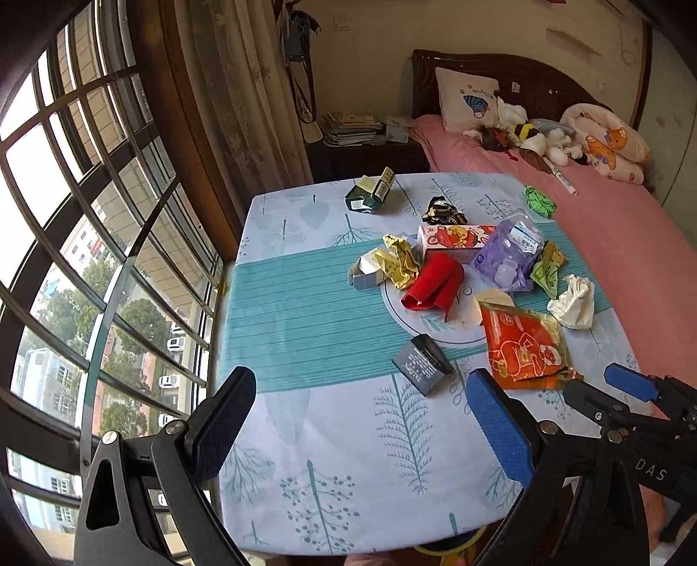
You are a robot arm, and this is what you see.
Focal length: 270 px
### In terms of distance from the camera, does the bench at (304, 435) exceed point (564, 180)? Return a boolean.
False

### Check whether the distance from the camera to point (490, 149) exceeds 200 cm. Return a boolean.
False

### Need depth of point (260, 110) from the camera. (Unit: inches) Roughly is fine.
I'd estimate 28 in.

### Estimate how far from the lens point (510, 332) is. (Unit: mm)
Close to 291 mm.

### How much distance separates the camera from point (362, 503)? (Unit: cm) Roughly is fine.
Somewhere near 23 cm.

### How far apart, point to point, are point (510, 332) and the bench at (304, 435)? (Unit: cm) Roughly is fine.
About 27 cm apart.

